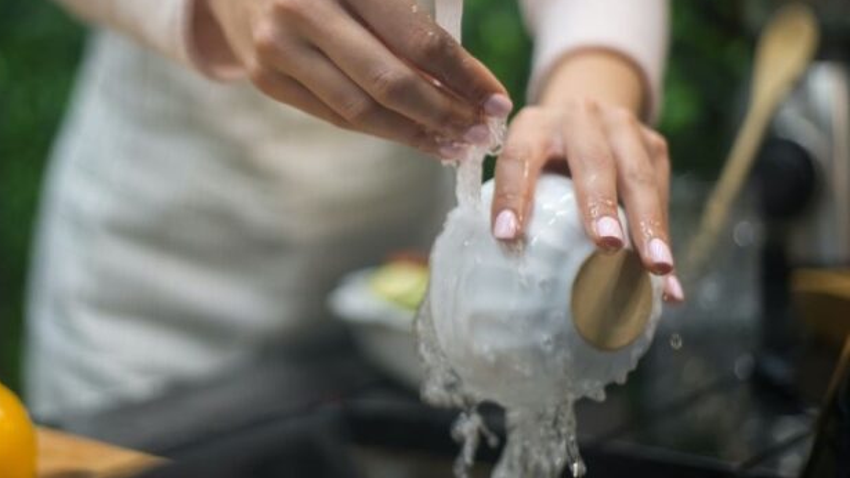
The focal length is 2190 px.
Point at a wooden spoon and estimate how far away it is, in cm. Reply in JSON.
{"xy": [763, 104], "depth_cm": 160.8}
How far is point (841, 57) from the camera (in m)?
1.774
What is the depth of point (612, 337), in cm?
92.8
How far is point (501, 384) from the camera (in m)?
0.942
